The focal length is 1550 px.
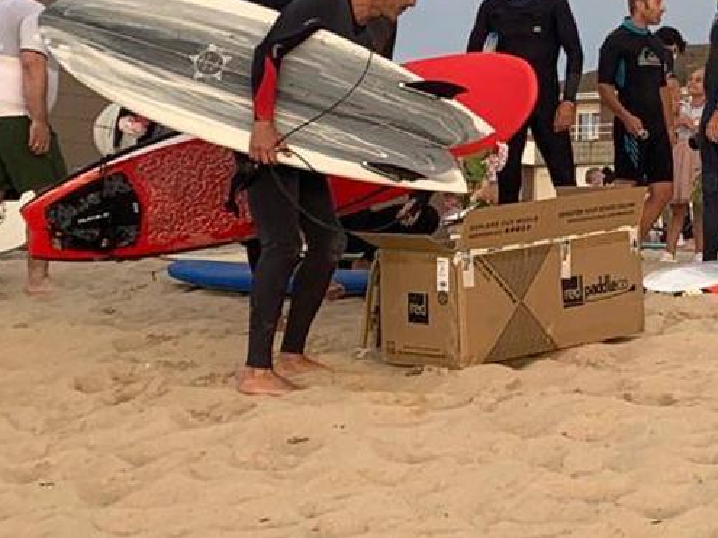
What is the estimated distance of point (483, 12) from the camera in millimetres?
7613

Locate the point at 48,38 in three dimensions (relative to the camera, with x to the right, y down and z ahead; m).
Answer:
(-1.22, -0.91, 6.19)

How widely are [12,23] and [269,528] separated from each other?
3909 millimetres

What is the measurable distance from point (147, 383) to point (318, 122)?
111 cm

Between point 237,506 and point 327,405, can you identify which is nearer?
point 237,506

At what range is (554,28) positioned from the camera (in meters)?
7.51

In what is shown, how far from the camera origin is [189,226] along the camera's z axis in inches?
259

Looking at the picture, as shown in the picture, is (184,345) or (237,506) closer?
(237,506)

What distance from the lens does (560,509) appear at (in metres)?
3.97

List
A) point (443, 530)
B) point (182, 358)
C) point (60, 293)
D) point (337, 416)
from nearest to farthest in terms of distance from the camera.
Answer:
point (443, 530), point (337, 416), point (182, 358), point (60, 293)

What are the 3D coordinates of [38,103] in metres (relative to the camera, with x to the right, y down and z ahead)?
(-1.48, -0.77, 7.29)

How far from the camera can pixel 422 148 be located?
18.7ft

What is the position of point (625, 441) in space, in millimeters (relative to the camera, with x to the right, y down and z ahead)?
(767, 496, 4459)

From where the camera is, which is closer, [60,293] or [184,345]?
[184,345]

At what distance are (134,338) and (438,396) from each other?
1780mm

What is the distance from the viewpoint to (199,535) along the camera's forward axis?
13.5 ft

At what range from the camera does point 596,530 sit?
3794 millimetres

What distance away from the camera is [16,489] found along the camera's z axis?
4625 millimetres

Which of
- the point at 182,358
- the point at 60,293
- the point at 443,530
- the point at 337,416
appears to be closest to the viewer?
the point at 443,530

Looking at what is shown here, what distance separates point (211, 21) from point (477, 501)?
2584 millimetres

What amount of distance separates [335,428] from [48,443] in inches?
36.6

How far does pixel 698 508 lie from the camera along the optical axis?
152 inches

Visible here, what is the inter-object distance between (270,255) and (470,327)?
2.42 feet
